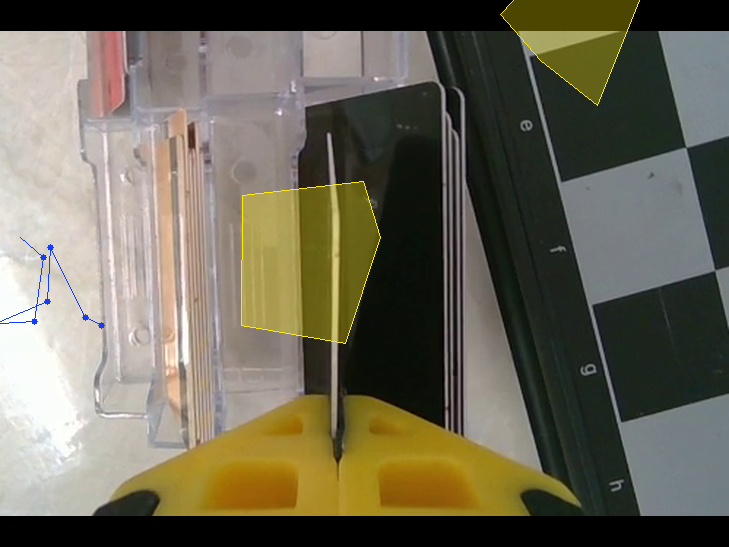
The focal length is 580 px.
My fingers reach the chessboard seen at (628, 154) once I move 9.0 cm right, 1.2 cm up and 9.7 cm forward.
